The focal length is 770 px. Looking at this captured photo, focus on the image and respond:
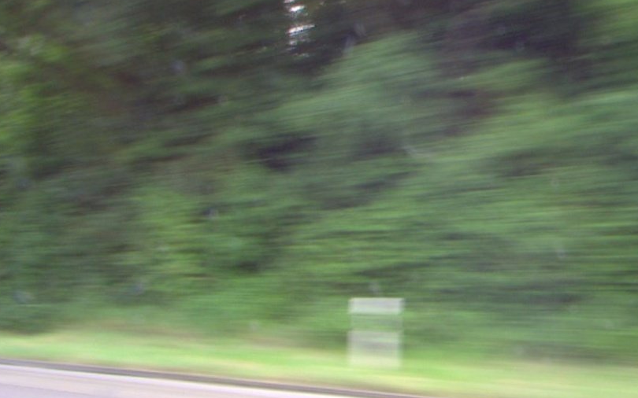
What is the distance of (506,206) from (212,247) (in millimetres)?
8199

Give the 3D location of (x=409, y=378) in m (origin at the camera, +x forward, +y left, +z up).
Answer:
(10.26, -1.18, -2.31)

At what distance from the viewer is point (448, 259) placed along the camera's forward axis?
529 inches

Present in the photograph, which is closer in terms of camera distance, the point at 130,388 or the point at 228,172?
the point at 130,388

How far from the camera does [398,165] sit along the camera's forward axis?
49.2 ft

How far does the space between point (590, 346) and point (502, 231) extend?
101 inches

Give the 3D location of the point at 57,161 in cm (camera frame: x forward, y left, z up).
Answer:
(2472, 729, 95)

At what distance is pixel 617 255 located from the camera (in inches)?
427

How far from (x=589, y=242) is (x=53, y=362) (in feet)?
33.5

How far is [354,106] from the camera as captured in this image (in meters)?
14.5

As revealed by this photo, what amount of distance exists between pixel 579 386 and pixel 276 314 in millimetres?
8716

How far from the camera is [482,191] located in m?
12.8

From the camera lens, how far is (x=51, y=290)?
2193 cm

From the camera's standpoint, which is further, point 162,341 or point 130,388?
point 162,341

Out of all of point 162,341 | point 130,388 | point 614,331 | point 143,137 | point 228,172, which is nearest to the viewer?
point 614,331

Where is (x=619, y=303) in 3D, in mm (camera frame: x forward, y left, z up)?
(10468, -4271, -1408)

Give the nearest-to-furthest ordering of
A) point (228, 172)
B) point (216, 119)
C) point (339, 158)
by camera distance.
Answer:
point (339, 158)
point (228, 172)
point (216, 119)

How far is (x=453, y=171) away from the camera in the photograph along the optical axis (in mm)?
13460

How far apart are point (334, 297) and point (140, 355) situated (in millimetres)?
3529

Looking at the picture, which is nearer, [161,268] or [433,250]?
[433,250]

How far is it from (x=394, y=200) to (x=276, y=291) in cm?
380

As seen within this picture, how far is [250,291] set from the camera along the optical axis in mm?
17092

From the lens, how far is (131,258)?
67.6ft
